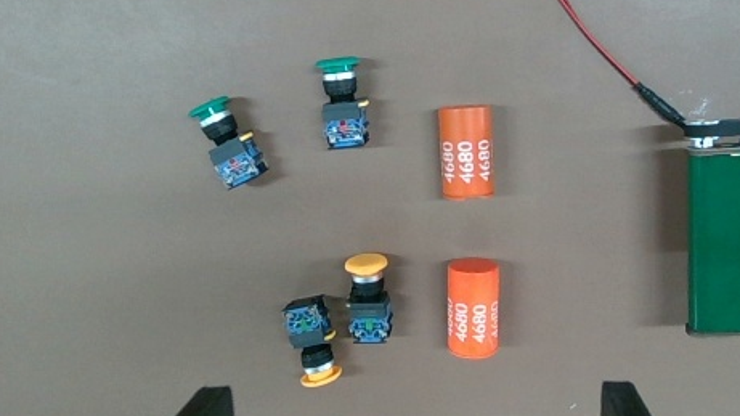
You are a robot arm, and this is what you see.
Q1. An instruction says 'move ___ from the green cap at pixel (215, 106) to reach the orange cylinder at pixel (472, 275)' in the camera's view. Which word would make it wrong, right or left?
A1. Left

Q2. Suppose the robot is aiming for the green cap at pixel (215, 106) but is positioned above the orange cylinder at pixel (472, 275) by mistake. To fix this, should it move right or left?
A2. Left

